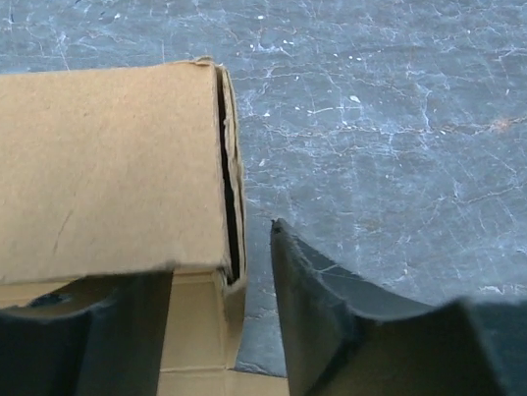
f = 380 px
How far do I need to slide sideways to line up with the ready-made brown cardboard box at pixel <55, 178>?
left by 36 millimeters
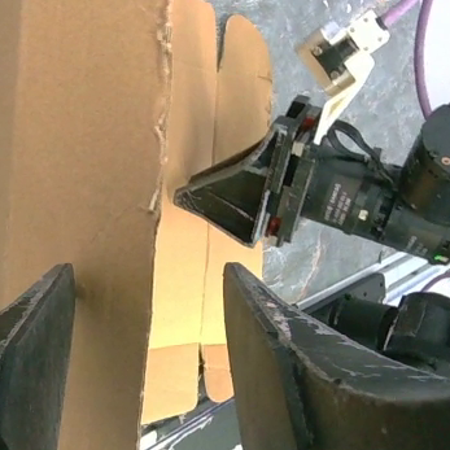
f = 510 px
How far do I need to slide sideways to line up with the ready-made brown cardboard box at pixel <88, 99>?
left by 17 millimeters
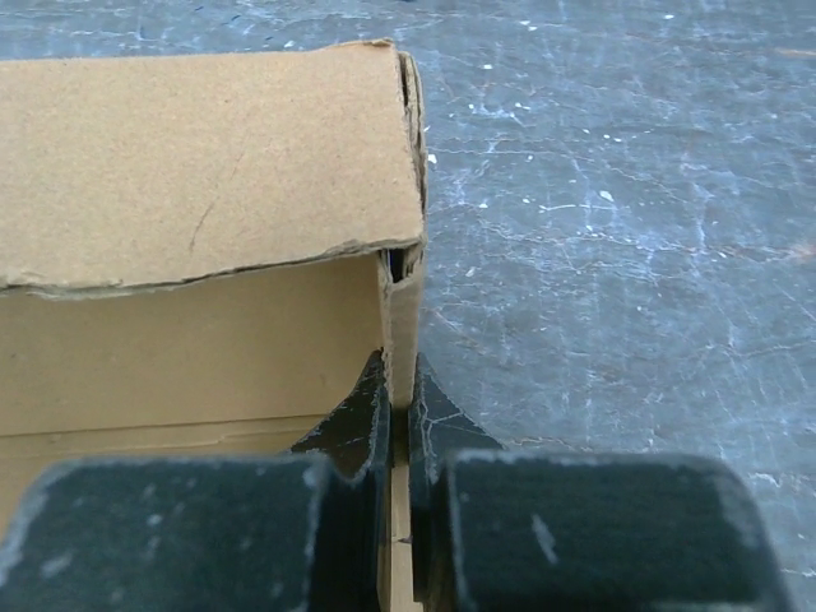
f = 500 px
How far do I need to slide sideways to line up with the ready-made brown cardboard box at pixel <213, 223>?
left by 27 millimeters
